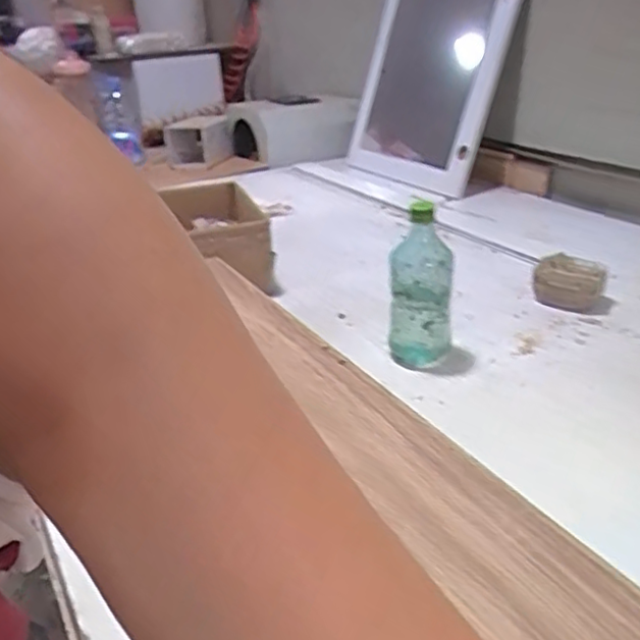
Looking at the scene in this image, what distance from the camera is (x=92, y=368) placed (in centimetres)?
14.8

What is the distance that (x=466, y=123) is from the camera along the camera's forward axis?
58.56 inches

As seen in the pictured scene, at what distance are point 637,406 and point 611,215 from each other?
0.708 m

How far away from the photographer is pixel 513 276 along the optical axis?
1084mm

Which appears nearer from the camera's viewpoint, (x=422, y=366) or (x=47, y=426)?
(x=47, y=426)

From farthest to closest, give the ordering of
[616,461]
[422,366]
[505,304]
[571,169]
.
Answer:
[571,169] > [505,304] > [422,366] > [616,461]

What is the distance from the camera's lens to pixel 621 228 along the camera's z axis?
4.093 feet

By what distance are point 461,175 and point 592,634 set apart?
129.8 centimetres

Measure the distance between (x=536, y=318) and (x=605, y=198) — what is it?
511mm

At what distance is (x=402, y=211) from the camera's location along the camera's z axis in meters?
1.395

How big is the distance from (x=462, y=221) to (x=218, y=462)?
1279 mm

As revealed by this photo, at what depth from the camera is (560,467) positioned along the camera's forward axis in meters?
0.660

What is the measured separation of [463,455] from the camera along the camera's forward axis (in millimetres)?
493

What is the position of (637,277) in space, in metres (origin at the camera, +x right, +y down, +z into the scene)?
(0.502, -0.067, 1.035)

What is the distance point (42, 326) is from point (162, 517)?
5.0 cm

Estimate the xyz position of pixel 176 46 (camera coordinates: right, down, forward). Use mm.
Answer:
(-556, -1063, 2542)

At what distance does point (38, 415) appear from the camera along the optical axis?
0.150m

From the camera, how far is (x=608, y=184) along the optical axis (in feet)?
4.267

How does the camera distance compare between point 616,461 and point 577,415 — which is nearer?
point 616,461

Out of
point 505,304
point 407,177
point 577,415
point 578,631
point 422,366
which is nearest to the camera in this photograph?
point 578,631

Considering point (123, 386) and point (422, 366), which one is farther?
point (422, 366)

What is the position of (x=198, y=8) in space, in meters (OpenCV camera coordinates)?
(-0.486, -1.243, 2.613)

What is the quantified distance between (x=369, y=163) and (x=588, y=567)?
157.2cm
